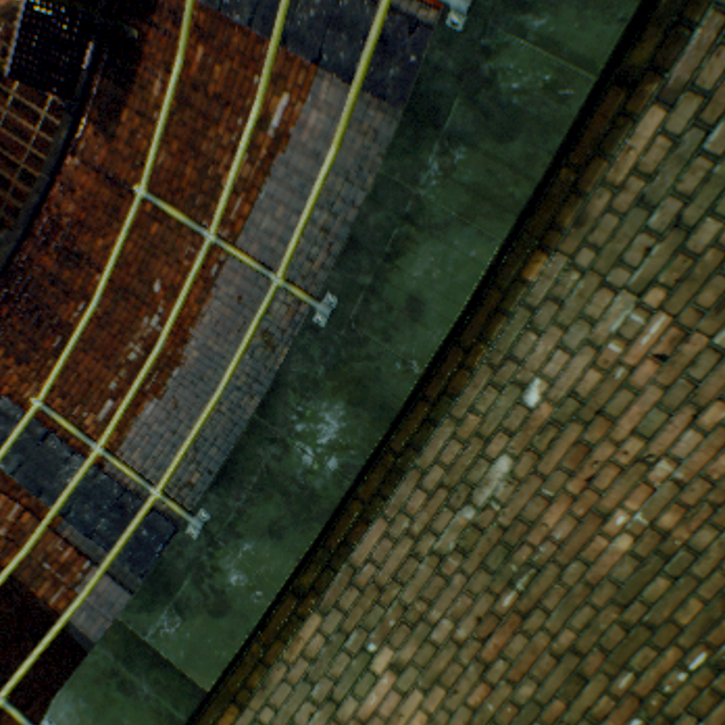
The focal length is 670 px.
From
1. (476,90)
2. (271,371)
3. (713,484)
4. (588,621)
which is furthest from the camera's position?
(271,371)

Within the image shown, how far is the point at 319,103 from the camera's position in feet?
22.9

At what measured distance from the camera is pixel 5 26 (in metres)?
11.4

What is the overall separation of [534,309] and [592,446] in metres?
0.78

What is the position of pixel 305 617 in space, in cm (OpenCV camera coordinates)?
(-36, 156, 387)

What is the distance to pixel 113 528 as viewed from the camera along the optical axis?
6.94 m

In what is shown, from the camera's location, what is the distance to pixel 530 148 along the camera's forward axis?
3013mm

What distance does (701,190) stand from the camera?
10.1ft

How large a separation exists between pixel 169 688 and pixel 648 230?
11.1 feet

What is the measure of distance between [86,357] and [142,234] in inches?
62.2

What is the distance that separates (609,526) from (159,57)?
6666mm

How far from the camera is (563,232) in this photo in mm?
3397

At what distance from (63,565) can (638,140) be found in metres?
6.61

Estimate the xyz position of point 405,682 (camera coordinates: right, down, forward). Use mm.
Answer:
(244, 1892, 3750)

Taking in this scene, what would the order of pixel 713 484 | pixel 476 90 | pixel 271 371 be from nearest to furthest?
pixel 476 90 < pixel 713 484 < pixel 271 371

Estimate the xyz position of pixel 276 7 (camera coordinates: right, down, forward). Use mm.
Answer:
(-855, -3266, 6682)

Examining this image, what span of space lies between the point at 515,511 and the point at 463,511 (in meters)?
0.28

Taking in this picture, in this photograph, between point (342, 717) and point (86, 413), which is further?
point (86, 413)

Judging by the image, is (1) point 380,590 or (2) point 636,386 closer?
(2) point 636,386

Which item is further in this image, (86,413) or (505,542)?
(86,413)

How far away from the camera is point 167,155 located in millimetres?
7618

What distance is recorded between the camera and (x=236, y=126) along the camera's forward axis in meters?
7.32

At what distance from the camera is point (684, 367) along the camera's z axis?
3.35m
